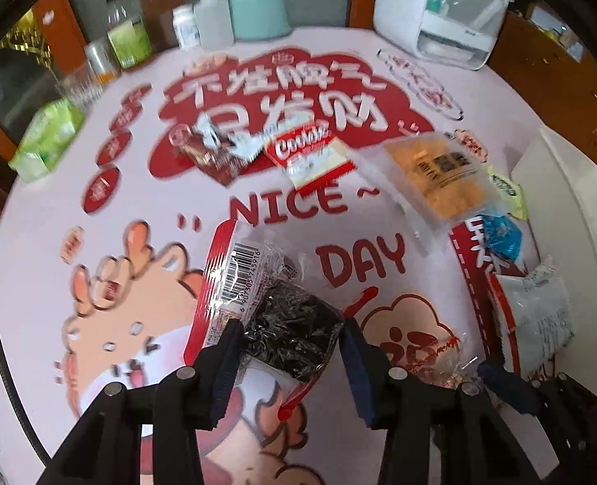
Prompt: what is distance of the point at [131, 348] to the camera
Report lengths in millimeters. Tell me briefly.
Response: The point at [131, 348] lies at roughly 148 millimeters from the camera.

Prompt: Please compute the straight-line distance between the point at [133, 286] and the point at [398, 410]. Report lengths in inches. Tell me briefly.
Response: Measured point to point, the point at [133, 286] and the point at [398, 410] are 8 inches apart.

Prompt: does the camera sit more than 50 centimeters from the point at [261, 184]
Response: No.

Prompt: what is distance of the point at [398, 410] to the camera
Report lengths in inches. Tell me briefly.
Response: The range from the camera to the point at [398, 410] is 2 inches.

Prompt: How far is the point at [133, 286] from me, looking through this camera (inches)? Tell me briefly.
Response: In this image, the depth of the point at [133, 286] is roughly 7 inches.

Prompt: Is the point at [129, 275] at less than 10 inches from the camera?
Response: Yes.

